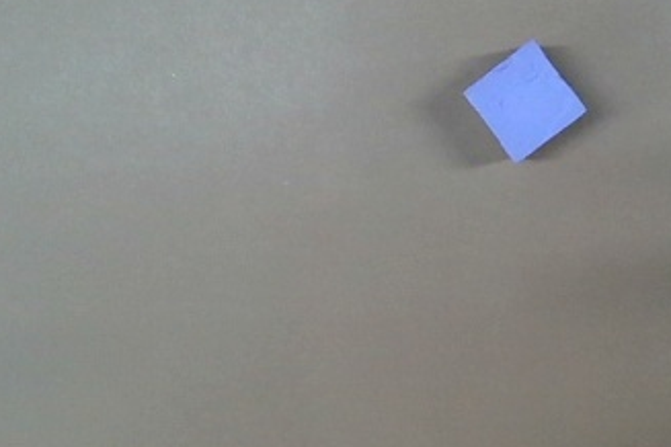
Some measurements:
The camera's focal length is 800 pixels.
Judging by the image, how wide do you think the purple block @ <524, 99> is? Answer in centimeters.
Approximately 6 centimeters
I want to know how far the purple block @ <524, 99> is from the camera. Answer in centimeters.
Approximately 53 centimeters
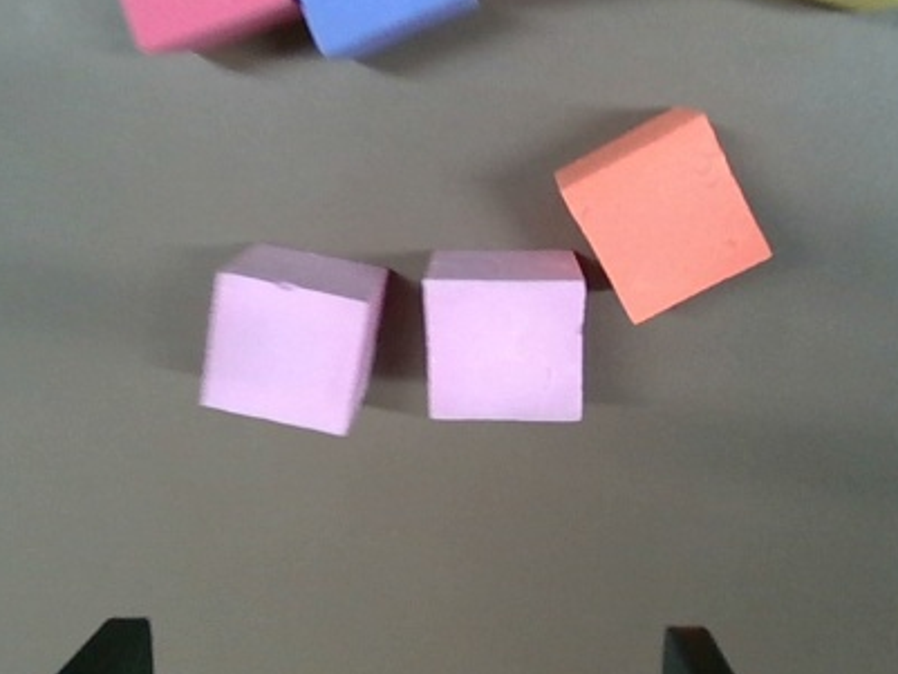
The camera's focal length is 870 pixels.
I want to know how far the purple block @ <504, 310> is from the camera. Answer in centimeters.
Approximately 35 centimeters
